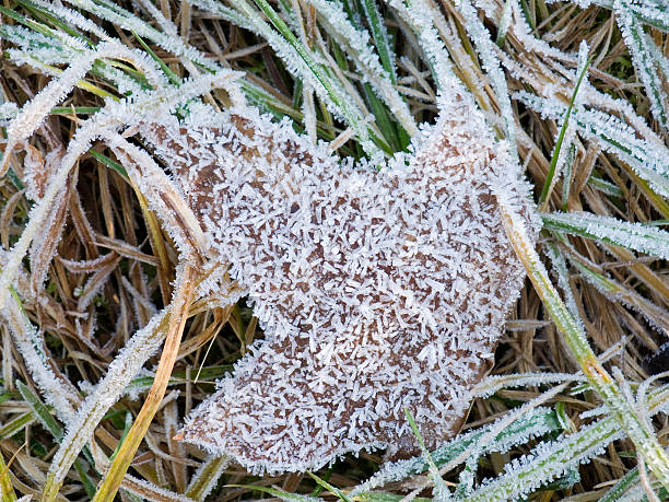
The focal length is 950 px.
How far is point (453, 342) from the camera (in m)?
0.149
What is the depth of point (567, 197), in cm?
16.1
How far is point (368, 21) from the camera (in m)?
0.159
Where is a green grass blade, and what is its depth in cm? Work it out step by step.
Pixel: (562, 133)
Edge pixels: (540, 205), (587, 59)
Size in the image = sqrt((587 - 540)^2 + (205 - 59)^2) = 153 px
Real size ≈ 2.4 cm
Distance from the camera = focal length * real size / size in the image = 950 * 2.4 / 153 = 14.9 cm
